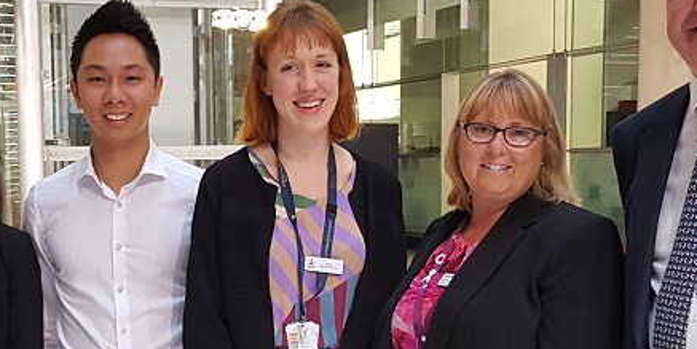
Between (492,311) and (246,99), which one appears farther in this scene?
(246,99)

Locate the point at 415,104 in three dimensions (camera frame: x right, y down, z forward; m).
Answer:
(1.09, -1.15, 17.33)

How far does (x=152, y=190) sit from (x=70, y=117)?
3.96 m

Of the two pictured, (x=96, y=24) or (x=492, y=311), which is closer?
(x=492, y=311)

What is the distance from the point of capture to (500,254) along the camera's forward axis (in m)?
1.96

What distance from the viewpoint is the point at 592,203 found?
1290 centimetres

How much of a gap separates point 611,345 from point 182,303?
36.7 inches

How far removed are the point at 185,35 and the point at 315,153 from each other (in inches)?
177

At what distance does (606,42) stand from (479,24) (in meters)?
2.68

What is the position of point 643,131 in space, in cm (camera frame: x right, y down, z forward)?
(59, -8, 213)

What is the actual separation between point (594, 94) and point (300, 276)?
11.7m

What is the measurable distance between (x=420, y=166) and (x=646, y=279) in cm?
1495

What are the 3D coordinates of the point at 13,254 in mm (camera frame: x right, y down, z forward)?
(-713, 169, 2149)

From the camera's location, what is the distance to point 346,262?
7.10 feet

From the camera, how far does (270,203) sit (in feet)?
7.13

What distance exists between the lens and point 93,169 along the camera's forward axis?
7.63ft

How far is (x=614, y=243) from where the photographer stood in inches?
78.5

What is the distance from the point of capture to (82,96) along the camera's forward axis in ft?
7.58

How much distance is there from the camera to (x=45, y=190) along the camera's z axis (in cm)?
238

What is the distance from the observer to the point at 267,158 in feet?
7.35
